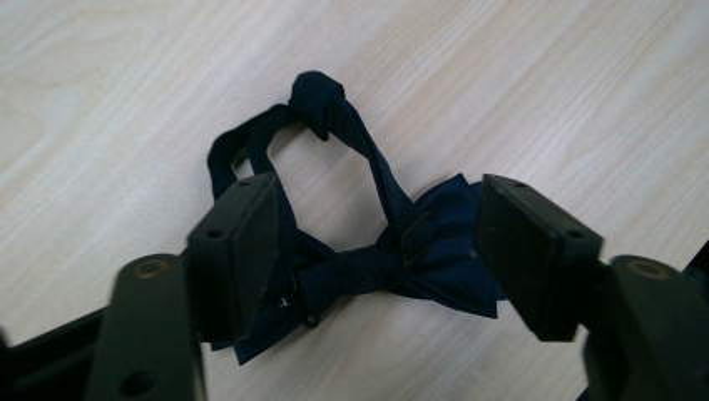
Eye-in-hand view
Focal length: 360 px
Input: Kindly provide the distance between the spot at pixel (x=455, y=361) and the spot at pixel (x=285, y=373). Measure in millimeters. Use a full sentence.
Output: The spot at pixel (x=455, y=361) and the spot at pixel (x=285, y=373) are 67 millimetres apart.
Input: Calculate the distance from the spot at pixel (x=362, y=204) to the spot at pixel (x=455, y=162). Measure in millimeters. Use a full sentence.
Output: As the crow flies, the spot at pixel (x=362, y=204) to the spot at pixel (x=455, y=162) is 43 millimetres.
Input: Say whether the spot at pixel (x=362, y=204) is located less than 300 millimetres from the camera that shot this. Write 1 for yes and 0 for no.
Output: 1
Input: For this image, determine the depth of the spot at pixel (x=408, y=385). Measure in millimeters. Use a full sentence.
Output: The spot at pixel (x=408, y=385) has a depth from the camera of 142 millimetres.
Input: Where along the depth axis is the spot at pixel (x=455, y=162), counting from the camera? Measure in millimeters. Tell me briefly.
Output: The depth of the spot at pixel (x=455, y=162) is 150 millimetres.
